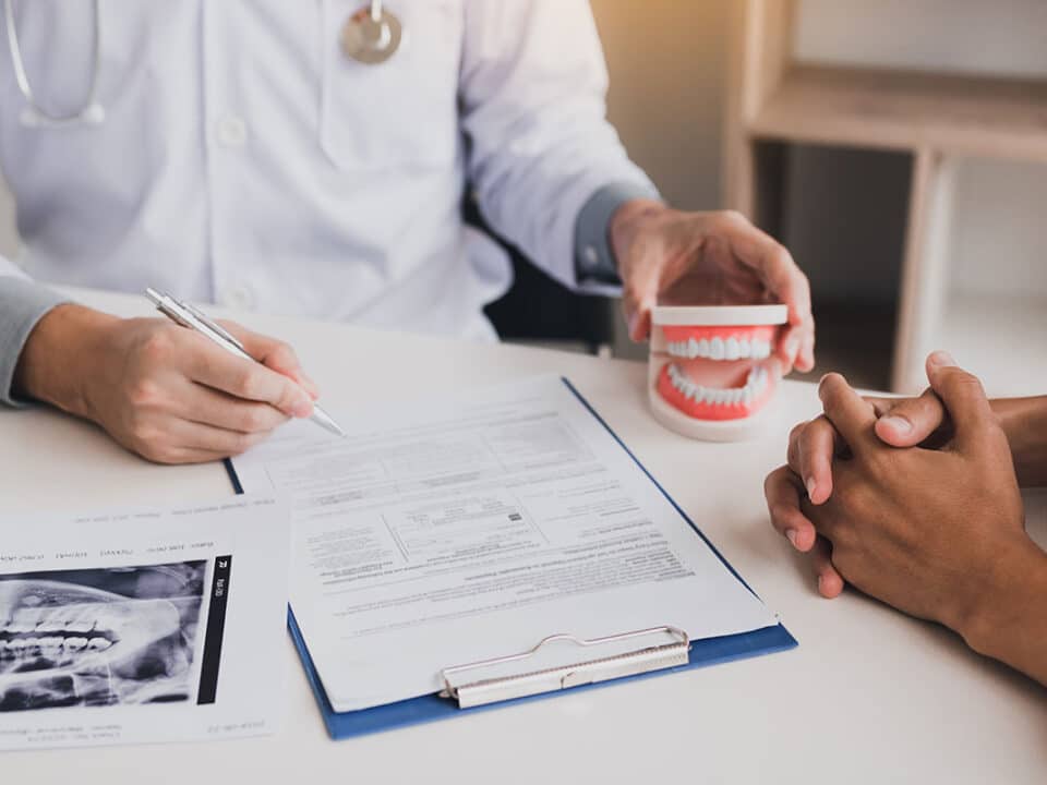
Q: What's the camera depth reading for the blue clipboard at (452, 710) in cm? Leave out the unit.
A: 84.1
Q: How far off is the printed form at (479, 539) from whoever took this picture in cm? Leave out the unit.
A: 95.3
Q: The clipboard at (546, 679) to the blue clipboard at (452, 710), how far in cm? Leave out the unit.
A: 4.6
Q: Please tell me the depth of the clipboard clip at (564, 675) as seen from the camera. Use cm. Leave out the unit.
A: 85.1
